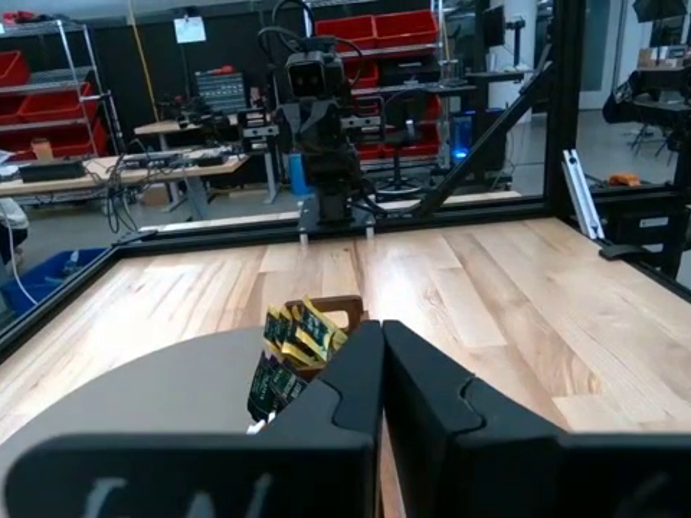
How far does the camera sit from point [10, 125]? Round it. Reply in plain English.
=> From the lens, point [10, 125] is about 3.8 m away.
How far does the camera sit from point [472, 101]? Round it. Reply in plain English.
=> From the lens, point [472, 101] is about 3.7 m away.
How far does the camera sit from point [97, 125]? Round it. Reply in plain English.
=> From the lens, point [97, 125] is about 4.0 m away.
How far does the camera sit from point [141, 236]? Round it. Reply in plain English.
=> From the lens, point [141, 236] is about 0.8 m away.
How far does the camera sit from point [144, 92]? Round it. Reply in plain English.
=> From the lens, point [144, 92] is about 4.1 m away.
